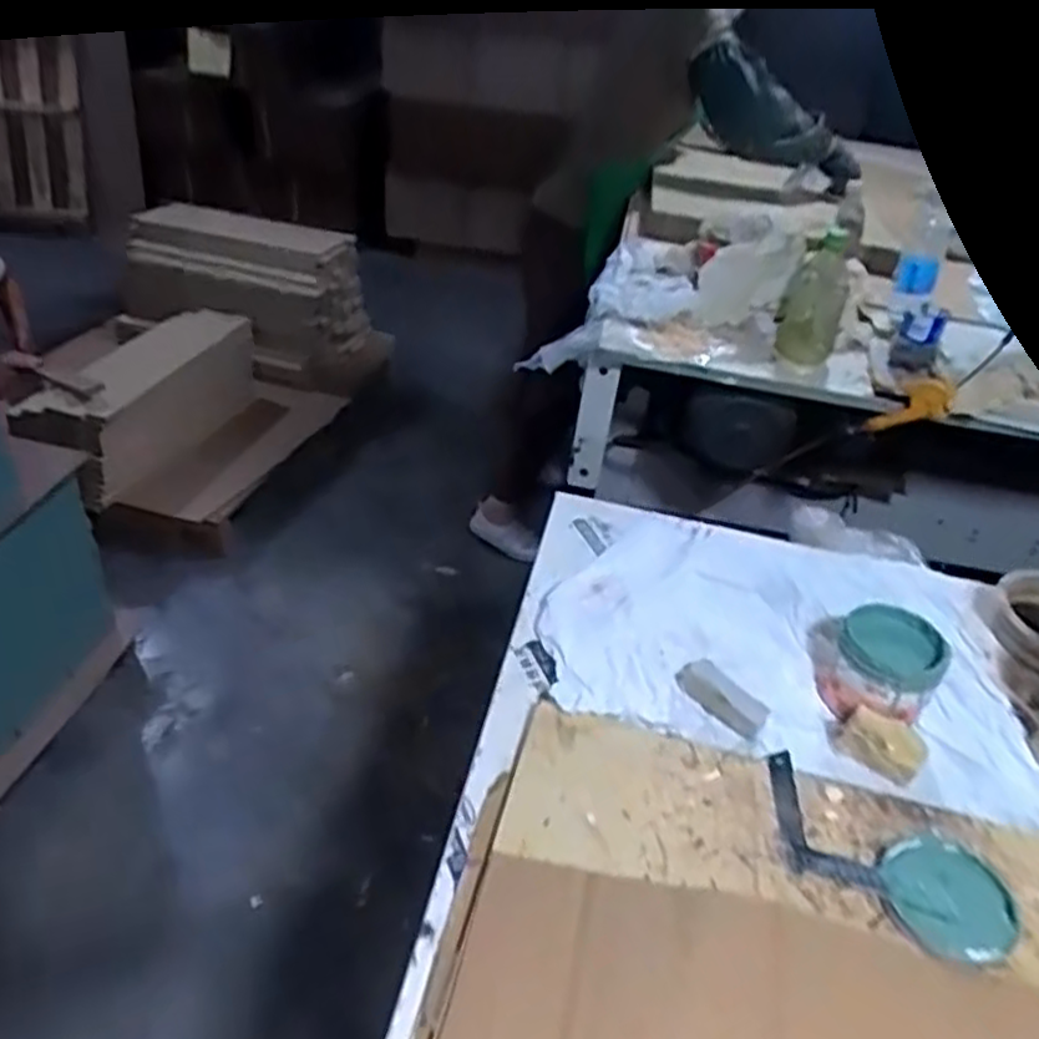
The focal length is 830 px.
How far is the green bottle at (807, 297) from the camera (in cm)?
120.5
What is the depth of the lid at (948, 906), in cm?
53.8
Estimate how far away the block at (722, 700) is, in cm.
67.5
